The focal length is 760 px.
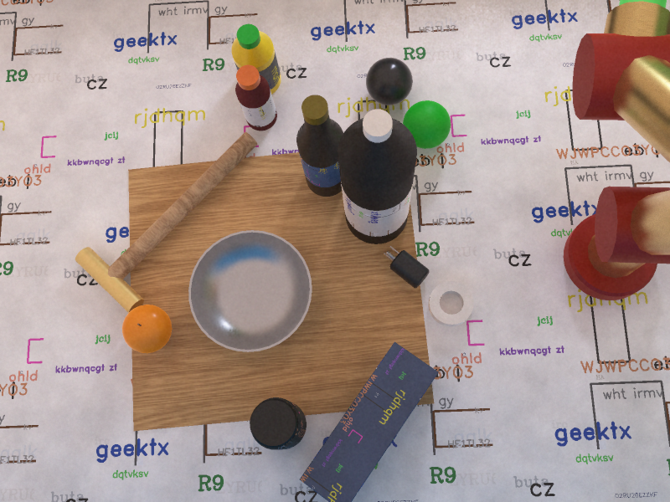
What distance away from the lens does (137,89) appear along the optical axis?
113.2 centimetres

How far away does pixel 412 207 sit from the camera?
3.494 ft

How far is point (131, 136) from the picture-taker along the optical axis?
111.4 cm

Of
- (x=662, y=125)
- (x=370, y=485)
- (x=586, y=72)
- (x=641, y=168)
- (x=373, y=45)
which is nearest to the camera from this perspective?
(x=662, y=125)

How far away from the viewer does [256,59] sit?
1025mm

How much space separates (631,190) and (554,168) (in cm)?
21.9

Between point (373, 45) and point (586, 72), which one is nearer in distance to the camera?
point (586, 72)

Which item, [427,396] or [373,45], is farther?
[373,45]

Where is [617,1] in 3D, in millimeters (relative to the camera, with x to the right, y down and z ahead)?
(422, -373, 1129)

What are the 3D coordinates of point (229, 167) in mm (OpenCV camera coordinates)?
(-150, -118, 1070)

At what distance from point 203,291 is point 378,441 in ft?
1.012

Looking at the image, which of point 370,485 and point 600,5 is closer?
point 370,485

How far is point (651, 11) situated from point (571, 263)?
0.345 meters

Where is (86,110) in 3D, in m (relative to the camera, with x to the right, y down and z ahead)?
(-0.370, -0.210, 1.128)

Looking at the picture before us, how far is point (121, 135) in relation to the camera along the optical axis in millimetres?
1115

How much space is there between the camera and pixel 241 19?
115.3 centimetres

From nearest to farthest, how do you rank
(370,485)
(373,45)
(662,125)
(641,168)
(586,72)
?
(662,125), (586,72), (370,485), (641,168), (373,45)

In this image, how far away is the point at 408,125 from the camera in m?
1.041

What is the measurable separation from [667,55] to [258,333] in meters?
0.594

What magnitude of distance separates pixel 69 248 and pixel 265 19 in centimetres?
44.9

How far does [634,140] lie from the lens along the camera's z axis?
1.073 meters

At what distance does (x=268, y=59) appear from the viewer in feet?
3.391

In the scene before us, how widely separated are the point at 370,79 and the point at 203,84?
25.6cm
